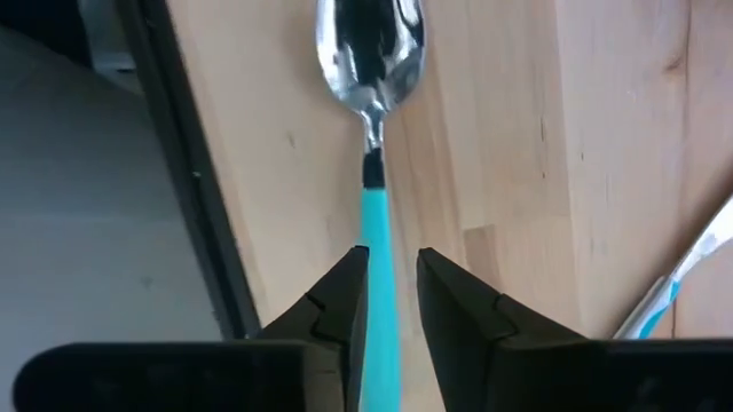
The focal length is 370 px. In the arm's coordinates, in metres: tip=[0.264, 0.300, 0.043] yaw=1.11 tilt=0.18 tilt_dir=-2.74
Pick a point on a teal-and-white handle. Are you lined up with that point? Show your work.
Teal-and-white handle: pixel (380, 238)
Spot straight below the gripper: (404, 216)
Offset right in the image ≈ -0.010 m
Offset up in the image ≈ -0.007 m
Image right, in the arm's axes = (cos(yaw), sin(yaw)) = (cos(1.11), sin(1.11)) = (0.445, 0.896)
Image up, in the arm's axes = (-sin(yaw), cos(yaw)) = (-0.896, 0.445)
Move = offset right × image right + offset up × image up = -0.010 × (0.445, 0.896) + (-0.007) × (-0.896, 0.445) = (0.002, -0.012) m
Goal = tip + move = (0.264, 0.300) + (0.002, -0.012) = (0.266, 0.288) m
Distance to move = √(0.002² + (-0.012)²) = 0.012 m
Lined up (within 0.02 m)? 0.012 < 0.02, so yes
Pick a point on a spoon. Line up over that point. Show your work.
Spoon: pixel (370, 30)
Spot straight below the gripper: (404, 216)
Offset right in the image ≈ -0.014 m
Offset up in the image ≈ 0.073 m
Image right, in the arm's axes = (cos(yaw), sin(yaw)) = (cos(1.11), sin(1.11)) = (0.445, 0.896)
Image up, in the arm's axes = (-sin(yaw), cos(yaw)) = (-0.896, 0.445)
Move = offset right × image right + offset up × image up = -0.014 × (0.445, 0.896) + 0.073 × (-0.896, 0.445) = (-0.072, 0.020) m
Goal = tip + move = (0.264, 0.300) + (-0.072, 0.020) = (0.192, 0.320) m
Distance to move = √((-0.072)² + 0.020²) = 0.075 m
Lined up before moving (within 0.02 m)? 0.075 ≥ 0.02, so no
